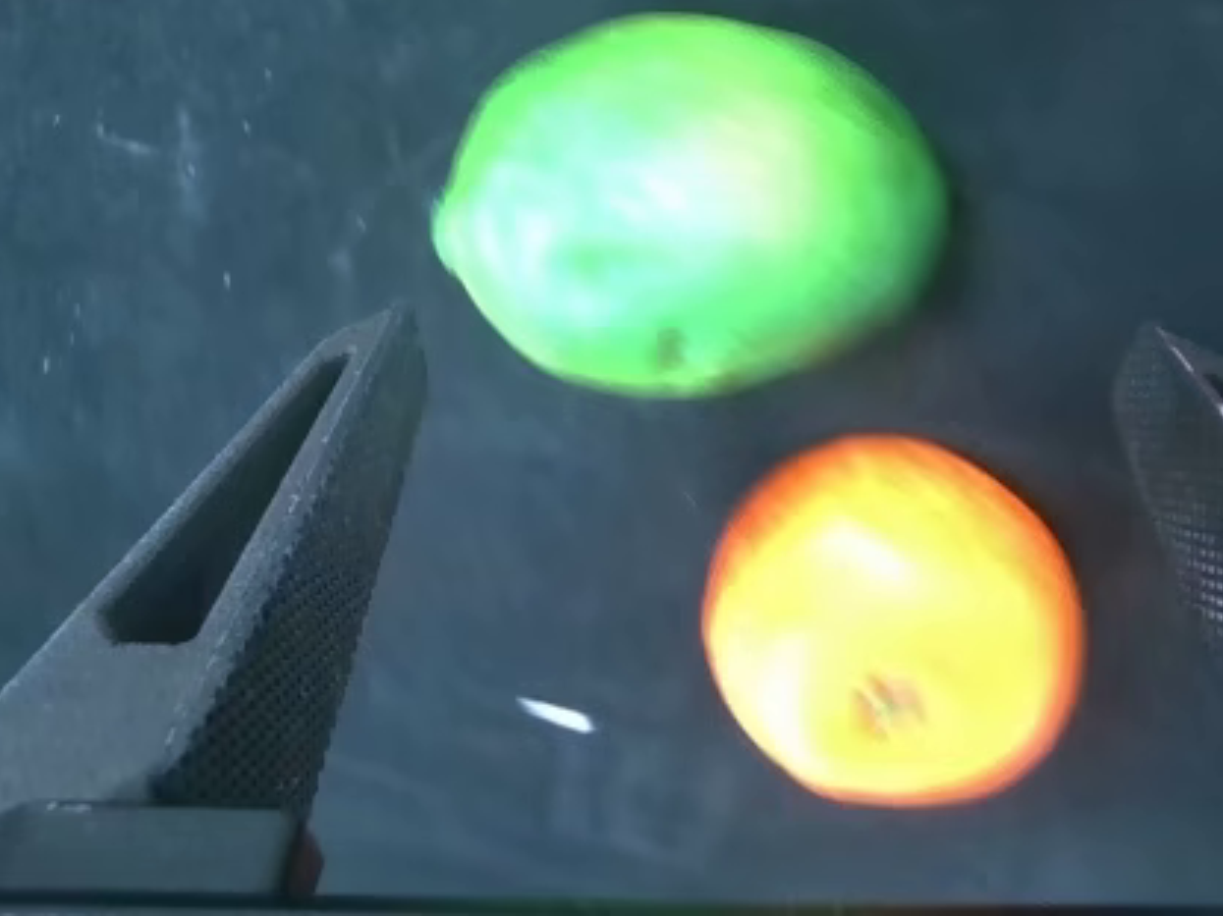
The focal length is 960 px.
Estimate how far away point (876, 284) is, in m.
0.15
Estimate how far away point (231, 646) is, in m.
0.08
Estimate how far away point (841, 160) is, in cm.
13.7
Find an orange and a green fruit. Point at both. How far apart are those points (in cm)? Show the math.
Orange: pixel (891, 596), depth ~ 17.3 cm
Green fruit: pixel (694, 207), depth ~ 13.5 cm
Difference across the image ~ 7.2 cm
Depth difference = 17.3 - 13.5 = 3.8 cm
Total distance = sqrt(difference across the image**2 + depth difference**2) = sqrt(7.2**2 + 3.8**2) = 8.1 cm
